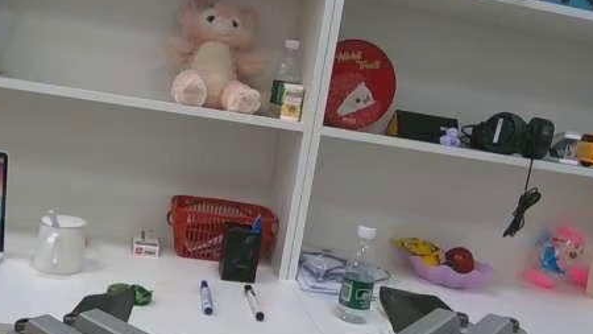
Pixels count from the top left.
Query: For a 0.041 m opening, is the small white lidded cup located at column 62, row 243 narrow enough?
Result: no
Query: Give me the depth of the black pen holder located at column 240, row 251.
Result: 1.071 m
